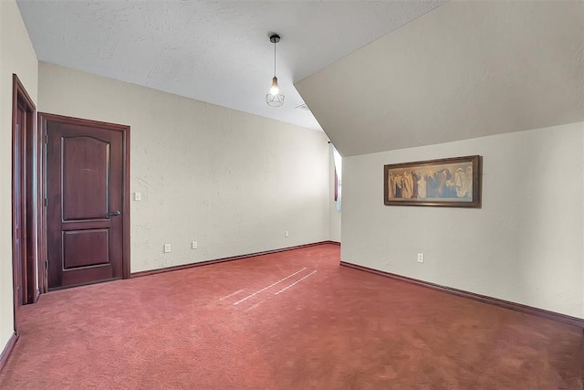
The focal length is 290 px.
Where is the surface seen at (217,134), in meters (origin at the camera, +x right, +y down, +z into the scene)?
(-1.25, -1.01, 4.89)

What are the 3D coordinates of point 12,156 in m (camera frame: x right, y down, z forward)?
(-2.19, -0.30, 2.28)

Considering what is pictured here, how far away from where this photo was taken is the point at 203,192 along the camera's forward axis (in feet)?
15.5

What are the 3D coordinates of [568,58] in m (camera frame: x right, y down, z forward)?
(2.16, -1.06, 2.28)

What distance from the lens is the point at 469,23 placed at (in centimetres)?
237

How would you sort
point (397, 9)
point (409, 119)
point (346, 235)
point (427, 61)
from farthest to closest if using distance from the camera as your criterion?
point (346, 235), point (409, 119), point (427, 61), point (397, 9)

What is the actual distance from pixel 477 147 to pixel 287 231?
3.72m

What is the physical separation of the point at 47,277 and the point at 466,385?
13.9 feet

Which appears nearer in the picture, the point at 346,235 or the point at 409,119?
the point at 409,119

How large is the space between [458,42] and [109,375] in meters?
3.66

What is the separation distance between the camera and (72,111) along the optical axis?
3.54 metres

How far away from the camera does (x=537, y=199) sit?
281 cm

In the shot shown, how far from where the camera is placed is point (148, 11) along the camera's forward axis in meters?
2.45

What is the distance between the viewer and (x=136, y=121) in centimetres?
404

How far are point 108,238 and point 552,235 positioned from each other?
4985 mm

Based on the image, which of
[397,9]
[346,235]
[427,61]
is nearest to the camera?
[397,9]

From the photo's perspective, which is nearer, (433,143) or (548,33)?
(548,33)

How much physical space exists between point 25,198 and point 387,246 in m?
4.27

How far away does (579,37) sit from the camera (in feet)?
6.95

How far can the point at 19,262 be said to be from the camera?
2881 millimetres

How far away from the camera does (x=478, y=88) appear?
2.81m

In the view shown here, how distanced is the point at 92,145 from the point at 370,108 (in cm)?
353

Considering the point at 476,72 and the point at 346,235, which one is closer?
the point at 476,72
